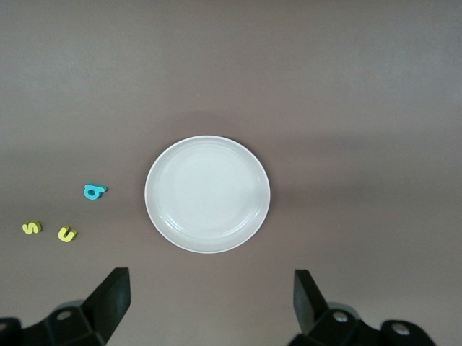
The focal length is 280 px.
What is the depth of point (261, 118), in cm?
44.0
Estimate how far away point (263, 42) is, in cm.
41.2
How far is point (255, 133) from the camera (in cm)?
44.6
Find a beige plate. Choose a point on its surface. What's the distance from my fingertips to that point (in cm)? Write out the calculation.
Where the fingertips would meet: pixel (214, 275), depth ≈ 16.4 cm
Beige plate: pixel (208, 194), depth ≈ 46.6 cm
Forward = object depth - fingertip depth = 46.6 - 16.4 = 30.2 cm
Right of the fingertips ≈ -3.0 cm
Down from the fingertips ≈ -2.6 cm
Total distance = √(forward² + right² + down²) = √(30.2² + (-3.0)² + (-2.6)²) = 30.5 cm
